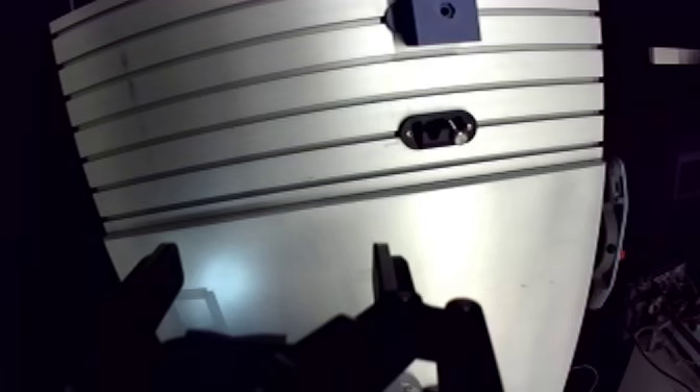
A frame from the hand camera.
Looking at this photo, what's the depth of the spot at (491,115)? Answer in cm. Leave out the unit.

50.4

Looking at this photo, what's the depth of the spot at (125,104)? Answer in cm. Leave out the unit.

48.2

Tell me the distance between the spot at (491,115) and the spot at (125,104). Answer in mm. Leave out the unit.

503

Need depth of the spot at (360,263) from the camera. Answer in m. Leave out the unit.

0.569

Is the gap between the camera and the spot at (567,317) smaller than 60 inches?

Yes

